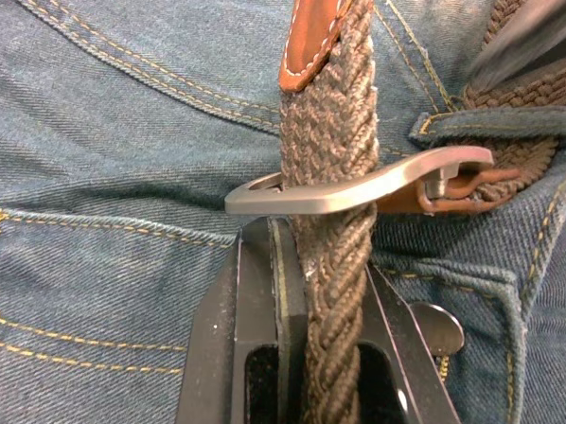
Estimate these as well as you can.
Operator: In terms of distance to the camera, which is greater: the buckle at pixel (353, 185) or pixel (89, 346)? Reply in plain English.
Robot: Seen from the camera, of the buckle at pixel (353, 185) and pixel (89, 346) the further one is pixel (89, 346).
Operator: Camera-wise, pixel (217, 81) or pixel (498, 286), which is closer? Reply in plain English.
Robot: Between pixel (498, 286) and pixel (217, 81), the nearer to the camera turns out to be pixel (498, 286).
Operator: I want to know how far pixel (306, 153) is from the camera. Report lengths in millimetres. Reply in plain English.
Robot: Relative to the camera, pixel (306, 153) sits at a depth of 73 millimetres.
